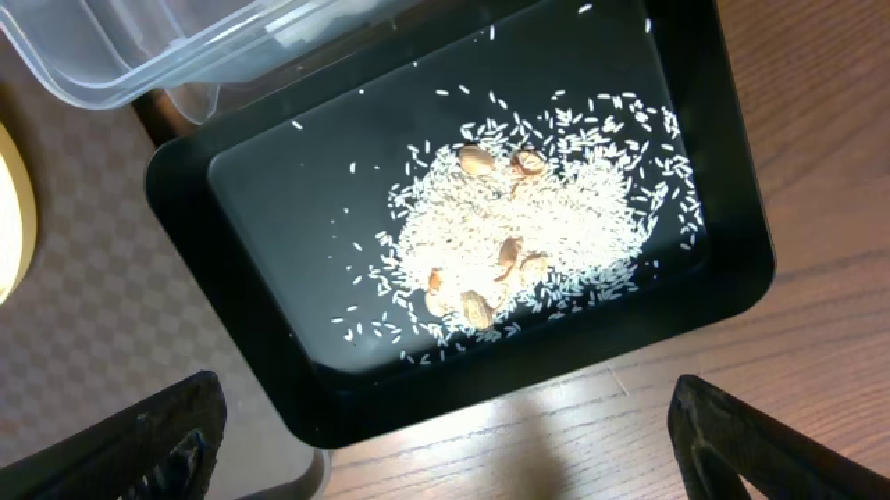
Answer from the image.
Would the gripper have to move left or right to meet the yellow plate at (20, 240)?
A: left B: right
A
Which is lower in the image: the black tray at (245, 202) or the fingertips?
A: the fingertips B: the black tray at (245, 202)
A
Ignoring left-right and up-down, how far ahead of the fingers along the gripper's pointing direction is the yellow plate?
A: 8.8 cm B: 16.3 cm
B
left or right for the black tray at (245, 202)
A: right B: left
B
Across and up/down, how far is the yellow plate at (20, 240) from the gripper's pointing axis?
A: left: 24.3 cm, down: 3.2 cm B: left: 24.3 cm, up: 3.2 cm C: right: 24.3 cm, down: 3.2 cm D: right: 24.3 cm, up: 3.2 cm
A
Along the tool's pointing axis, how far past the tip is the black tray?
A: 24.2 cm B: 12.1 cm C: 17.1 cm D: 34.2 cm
C
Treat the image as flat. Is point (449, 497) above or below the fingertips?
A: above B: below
B
